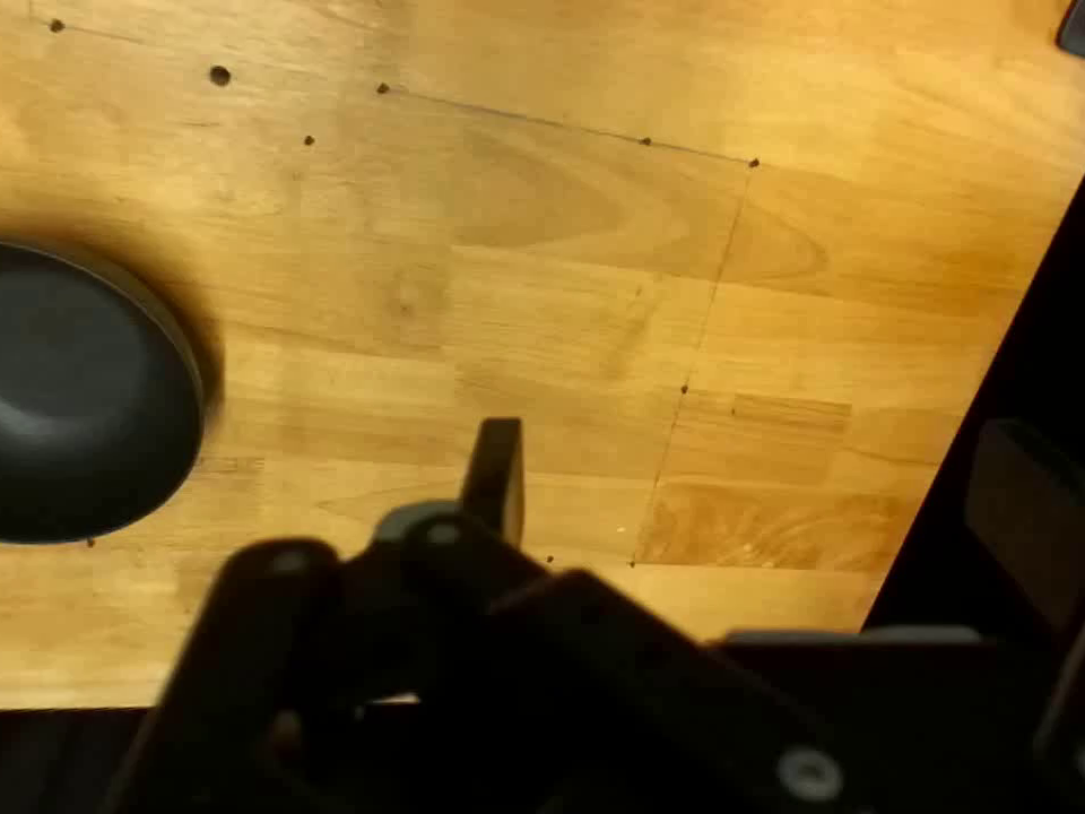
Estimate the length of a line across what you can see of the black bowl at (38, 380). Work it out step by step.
Real size ≈ 14.9 cm
Edges: (40, 249), (40, 542)
Size in the image = 542 − 249 = 293 px
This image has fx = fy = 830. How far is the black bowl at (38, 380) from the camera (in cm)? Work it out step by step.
Distance = focal length × real size / size in the image = 830 × 14.9 / 293 = 42.2 cm
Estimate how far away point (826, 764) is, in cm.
6.8
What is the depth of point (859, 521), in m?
0.609
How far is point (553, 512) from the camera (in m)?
0.552
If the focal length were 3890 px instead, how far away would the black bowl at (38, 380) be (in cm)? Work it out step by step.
Distance = focal length × real size / size in the image = 3890 × 14.9 / 293 = 197.8 cm
